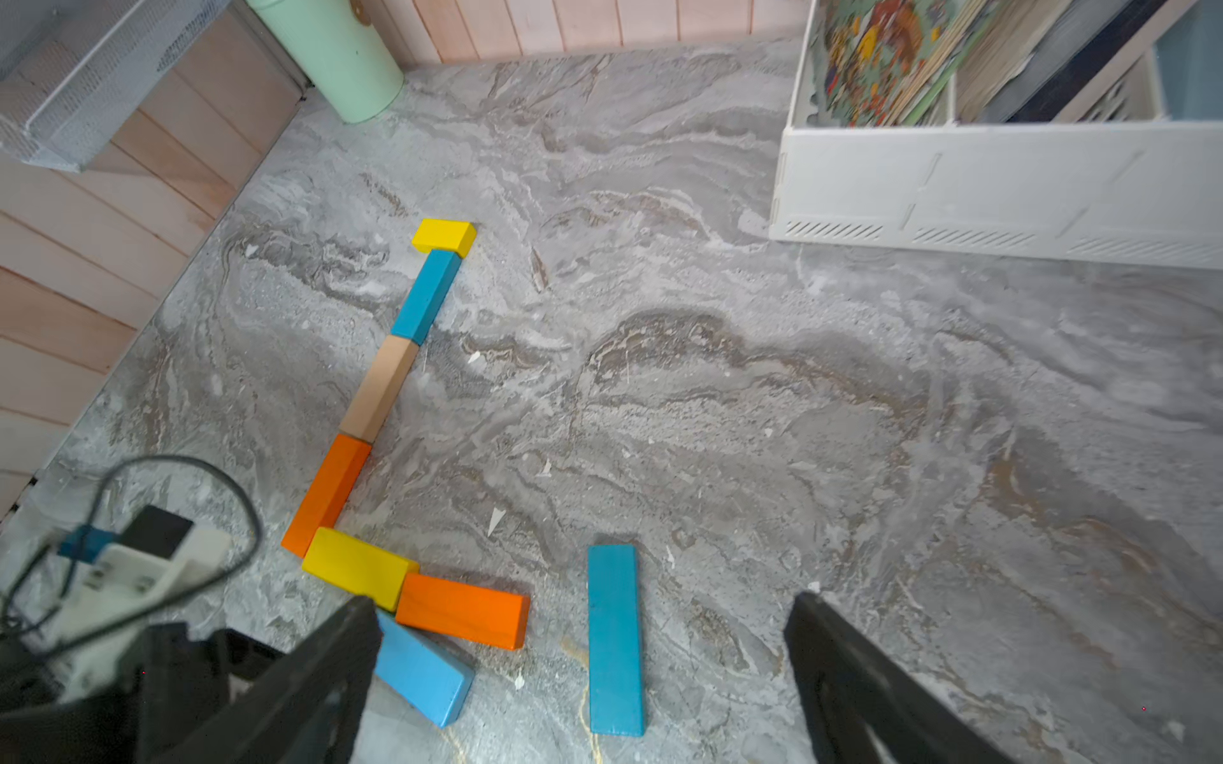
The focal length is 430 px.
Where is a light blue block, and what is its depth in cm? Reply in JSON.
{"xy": [618, 704], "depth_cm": 23.5}
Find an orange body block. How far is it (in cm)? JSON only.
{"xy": [478, 614], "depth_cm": 27.7}
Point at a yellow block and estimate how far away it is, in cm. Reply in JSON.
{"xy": [350, 563], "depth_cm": 31.4}
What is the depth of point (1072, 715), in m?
0.20
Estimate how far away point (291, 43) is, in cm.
52.0
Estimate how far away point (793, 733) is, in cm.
22.2
